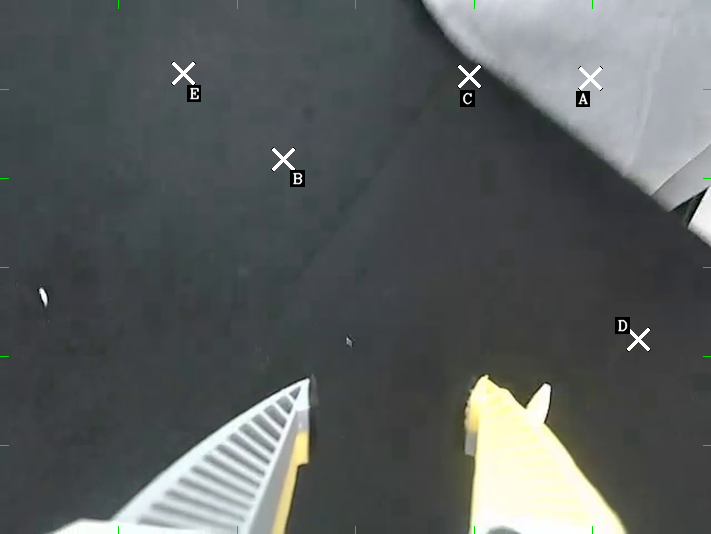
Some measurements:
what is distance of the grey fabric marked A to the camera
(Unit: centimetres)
~26.3 centimeters
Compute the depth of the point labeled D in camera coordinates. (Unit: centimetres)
~30.5 centimeters
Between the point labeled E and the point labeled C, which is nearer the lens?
the point labeled E
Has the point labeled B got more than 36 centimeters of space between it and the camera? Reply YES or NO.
NO
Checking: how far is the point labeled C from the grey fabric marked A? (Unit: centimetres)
~6.2 centimeters
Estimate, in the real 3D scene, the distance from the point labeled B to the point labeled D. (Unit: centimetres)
~23.5 centimeters
